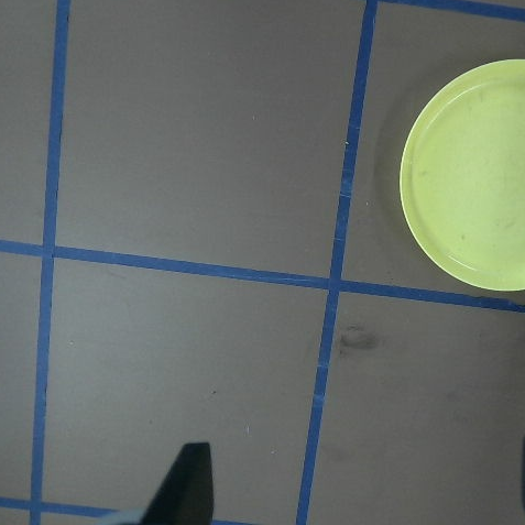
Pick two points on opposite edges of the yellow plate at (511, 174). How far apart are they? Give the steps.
Real size ~ 18.9 cm
Opposite edges: (512, 59), (512, 291)
Size in pixels = 291 - 59 = 232 px
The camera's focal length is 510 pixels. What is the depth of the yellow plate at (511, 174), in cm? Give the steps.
Depth = focal length * real size / size in pixels = 510 * 18.9 / 232 = 41.5 cm
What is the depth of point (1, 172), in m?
0.42
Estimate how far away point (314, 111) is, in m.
0.42
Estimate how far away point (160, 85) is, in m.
0.42
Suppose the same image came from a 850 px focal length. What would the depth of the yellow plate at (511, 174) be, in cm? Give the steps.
Depth = focal length * real size / size in pixels = 850 * 18.9 / 232 = 69.2 cm
